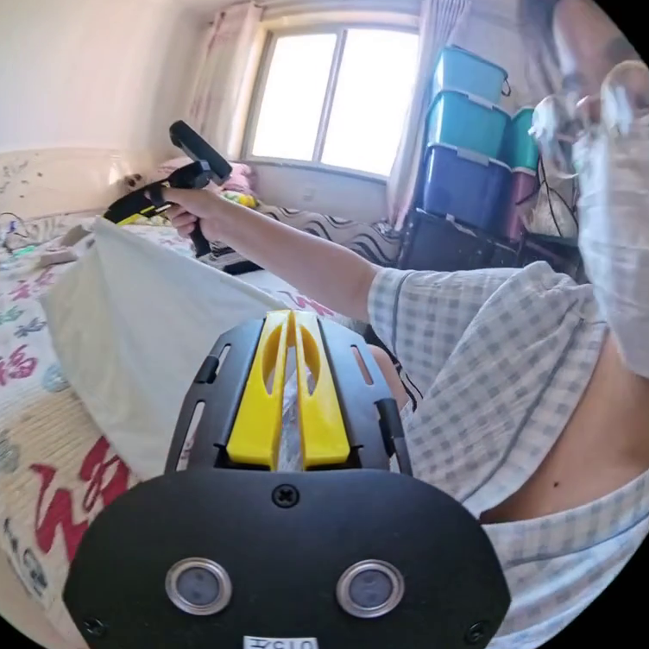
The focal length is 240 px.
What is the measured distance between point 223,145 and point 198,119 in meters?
0.427

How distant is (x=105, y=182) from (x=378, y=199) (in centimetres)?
233.2

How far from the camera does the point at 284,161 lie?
165.9cm

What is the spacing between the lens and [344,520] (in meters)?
0.044

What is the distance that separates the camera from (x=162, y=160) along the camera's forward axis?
69.48 inches

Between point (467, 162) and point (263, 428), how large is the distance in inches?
49.89

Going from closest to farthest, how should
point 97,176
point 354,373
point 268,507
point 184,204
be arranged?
point 268,507, point 354,373, point 184,204, point 97,176

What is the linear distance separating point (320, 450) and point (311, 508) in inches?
0.78

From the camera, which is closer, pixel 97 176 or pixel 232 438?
pixel 232 438

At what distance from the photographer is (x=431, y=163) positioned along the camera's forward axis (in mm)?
936

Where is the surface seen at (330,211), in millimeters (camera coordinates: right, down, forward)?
(57, -837, 1693)

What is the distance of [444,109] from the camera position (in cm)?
78.2

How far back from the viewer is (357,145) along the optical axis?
1.612m

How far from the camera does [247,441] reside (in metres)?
0.064

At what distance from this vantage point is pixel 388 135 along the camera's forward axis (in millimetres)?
1506

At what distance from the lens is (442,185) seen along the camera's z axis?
3.112ft

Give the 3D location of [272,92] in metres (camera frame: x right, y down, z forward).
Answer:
(-0.411, -2.134, 1.555)

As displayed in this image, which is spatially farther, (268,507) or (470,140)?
(470,140)

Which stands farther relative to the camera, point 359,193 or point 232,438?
point 359,193

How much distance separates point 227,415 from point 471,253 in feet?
3.974

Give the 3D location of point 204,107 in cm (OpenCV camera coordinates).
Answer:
(-103.9, -199.2, 146.7)

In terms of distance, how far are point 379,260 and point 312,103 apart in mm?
1563

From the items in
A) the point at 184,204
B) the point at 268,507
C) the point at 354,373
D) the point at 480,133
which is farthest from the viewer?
the point at 480,133
